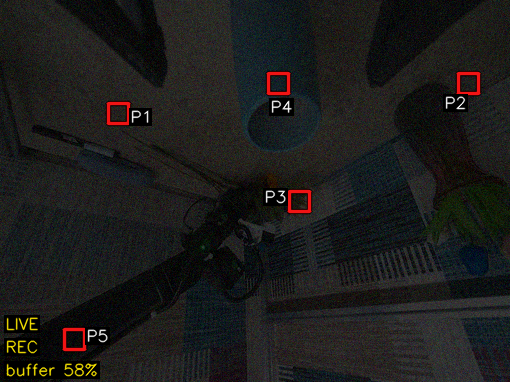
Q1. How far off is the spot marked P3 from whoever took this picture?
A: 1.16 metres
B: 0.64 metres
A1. B: 0.64 metres

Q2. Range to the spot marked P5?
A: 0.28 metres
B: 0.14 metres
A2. A: 0.28 metres

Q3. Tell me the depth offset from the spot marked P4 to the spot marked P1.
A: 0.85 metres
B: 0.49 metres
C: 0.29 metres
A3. C: 0.29 metres

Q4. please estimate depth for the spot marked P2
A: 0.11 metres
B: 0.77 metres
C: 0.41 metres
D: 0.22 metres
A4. C: 0.41 metres

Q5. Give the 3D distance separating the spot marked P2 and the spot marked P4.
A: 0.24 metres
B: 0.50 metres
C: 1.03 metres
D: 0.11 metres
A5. B: 0.50 metres

